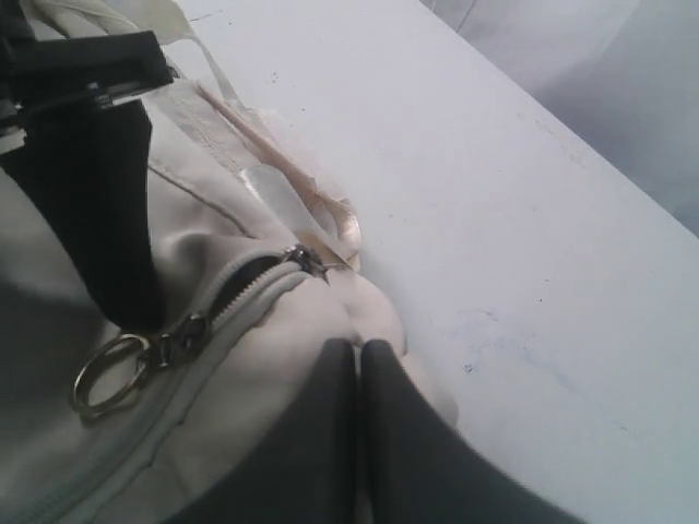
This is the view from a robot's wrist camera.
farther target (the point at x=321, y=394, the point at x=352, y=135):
The point at x=352, y=135.
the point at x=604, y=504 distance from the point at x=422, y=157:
31.5 cm.
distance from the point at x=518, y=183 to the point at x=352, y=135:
17.0 cm.
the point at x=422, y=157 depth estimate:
51.6 cm.
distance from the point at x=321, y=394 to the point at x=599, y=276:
45.9 cm.
